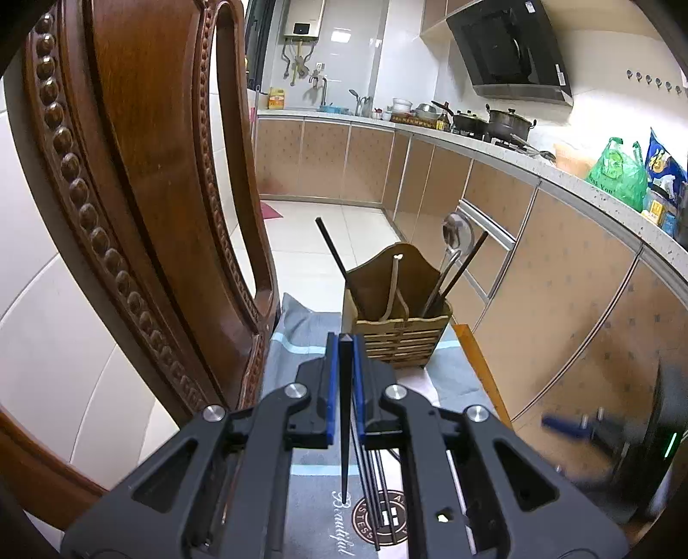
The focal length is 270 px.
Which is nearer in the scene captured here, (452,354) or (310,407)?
(310,407)

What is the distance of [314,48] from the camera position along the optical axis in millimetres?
1821

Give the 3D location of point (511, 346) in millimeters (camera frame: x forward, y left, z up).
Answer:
(730, -553, -245)

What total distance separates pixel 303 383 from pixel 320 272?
51.77 inches

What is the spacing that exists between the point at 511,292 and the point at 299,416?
0.894 meters

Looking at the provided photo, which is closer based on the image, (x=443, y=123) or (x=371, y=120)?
(x=443, y=123)

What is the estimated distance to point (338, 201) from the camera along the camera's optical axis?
7.482ft

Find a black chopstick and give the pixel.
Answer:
(345, 413)

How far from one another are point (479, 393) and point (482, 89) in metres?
1.964

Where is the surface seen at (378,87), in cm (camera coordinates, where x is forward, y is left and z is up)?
(187.1, -29.4, 161.1)

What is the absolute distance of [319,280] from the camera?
1334mm

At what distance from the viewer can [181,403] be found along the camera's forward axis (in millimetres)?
145

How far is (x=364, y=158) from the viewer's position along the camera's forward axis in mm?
2069

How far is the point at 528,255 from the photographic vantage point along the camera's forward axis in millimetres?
682

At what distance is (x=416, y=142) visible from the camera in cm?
154.9

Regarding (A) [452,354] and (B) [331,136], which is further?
(B) [331,136]

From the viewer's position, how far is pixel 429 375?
405 millimetres

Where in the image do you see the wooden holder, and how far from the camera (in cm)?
(398, 340), 36.1 cm

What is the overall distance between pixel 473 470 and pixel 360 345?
2.67 inches
